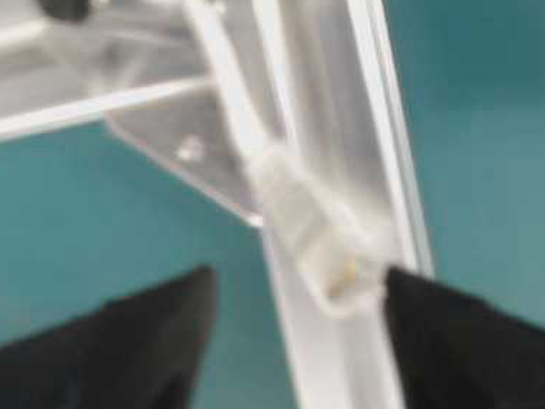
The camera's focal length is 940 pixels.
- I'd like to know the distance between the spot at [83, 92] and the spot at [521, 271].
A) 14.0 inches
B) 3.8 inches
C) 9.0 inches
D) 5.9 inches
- B)
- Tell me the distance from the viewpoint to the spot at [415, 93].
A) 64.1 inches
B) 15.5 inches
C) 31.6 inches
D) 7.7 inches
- D)
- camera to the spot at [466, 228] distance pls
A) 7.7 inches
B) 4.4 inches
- A)
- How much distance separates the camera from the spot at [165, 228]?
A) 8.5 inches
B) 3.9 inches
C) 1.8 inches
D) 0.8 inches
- A)
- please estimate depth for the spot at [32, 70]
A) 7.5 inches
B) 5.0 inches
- A)
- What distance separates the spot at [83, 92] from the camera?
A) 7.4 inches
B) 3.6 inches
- A)
